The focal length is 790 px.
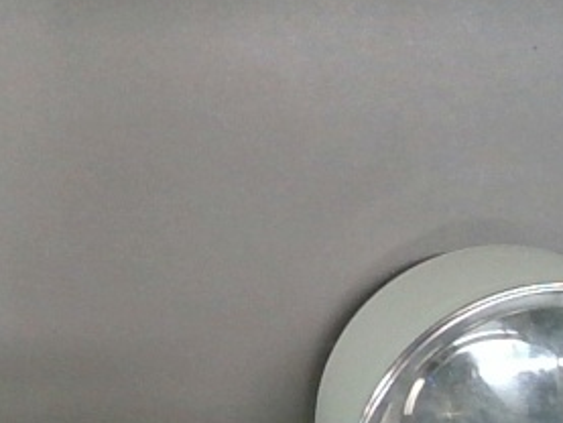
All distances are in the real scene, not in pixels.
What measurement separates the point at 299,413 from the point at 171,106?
0.244 metres

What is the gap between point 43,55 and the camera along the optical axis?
53.7 cm

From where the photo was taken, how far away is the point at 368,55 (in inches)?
22.16

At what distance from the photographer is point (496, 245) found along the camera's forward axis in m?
0.588

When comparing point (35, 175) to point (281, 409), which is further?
point (281, 409)

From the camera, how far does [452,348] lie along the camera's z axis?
54.0 centimetres

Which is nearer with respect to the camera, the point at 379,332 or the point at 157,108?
the point at 379,332

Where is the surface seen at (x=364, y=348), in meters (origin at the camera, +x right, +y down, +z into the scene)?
(0.052, 0.089, 0.515)

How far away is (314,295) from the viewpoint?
1.894 ft

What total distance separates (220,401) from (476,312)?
0.217 m

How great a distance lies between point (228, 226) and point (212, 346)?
0.293ft

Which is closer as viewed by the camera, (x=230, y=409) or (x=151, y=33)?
(x=151, y=33)

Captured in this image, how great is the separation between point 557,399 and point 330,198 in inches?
8.12

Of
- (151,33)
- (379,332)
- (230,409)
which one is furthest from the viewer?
(230,409)

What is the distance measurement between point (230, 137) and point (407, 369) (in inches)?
8.10

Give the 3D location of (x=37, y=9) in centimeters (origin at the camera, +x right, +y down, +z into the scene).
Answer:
(-16.9, -14.1, 53.3)

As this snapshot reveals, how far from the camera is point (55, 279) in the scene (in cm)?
55.5

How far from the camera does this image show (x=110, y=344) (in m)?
0.565

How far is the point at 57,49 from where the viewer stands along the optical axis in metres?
0.538

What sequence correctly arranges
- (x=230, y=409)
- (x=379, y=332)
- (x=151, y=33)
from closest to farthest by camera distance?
(x=379, y=332) → (x=151, y=33) → (x=230, y=409)

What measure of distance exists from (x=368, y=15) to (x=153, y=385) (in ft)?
1.004

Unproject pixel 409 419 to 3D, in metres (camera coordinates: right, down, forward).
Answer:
(0.087, 0.143, 0.550)

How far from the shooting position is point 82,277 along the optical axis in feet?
1.827
